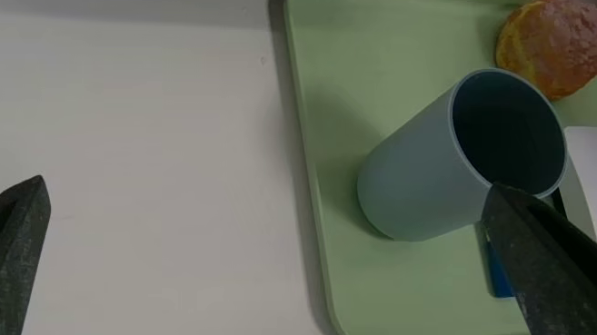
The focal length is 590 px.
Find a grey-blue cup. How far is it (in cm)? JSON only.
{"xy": [480, 142], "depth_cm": 34.1}
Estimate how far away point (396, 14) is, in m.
0.43
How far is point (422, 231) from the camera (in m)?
0.35
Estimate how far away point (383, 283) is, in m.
0.36
